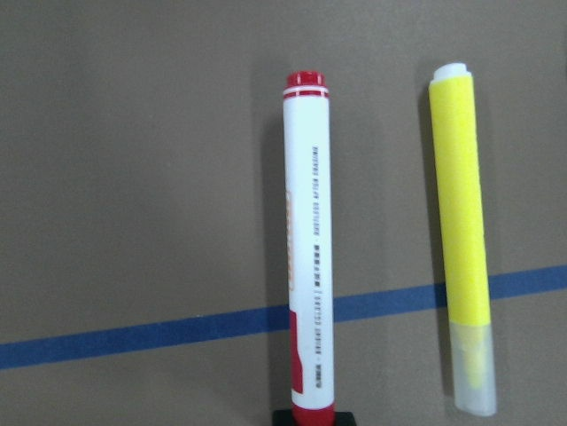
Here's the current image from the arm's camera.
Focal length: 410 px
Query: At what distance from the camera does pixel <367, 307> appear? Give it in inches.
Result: 6.5 inches
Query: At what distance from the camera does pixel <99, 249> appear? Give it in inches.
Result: 6.3 inches
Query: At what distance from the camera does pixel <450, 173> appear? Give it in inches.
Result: 6.1 inches
